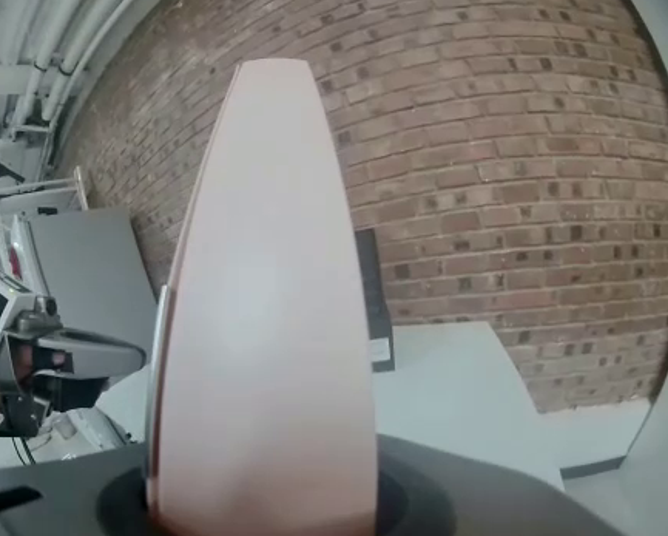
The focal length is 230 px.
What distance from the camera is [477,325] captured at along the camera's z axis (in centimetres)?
64.8

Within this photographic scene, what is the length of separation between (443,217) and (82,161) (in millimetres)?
2150

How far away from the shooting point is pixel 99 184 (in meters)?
1.016

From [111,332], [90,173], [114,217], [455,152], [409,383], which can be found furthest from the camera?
[90,173]

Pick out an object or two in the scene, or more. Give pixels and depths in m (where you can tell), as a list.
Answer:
- folder (267, 308)
- black file holder (380, 328): 0.490 m

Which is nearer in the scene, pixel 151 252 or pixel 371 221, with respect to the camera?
pixel 371 221

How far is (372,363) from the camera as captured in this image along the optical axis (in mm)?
505

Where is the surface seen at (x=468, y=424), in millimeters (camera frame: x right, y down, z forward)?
(239, 243, 326)

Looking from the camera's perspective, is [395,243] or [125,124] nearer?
[395,243]

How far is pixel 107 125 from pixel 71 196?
23.11 inches

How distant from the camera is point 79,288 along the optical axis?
2.013 feet

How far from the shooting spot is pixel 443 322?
702mm

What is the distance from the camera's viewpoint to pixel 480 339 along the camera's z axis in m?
0.571

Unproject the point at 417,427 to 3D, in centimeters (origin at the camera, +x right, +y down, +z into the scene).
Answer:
(15.4, 25.8, 34.1)

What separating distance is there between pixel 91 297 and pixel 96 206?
874 mm

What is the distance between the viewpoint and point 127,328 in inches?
31.32

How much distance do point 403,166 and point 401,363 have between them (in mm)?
519

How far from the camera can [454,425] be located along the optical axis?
329 millimetres
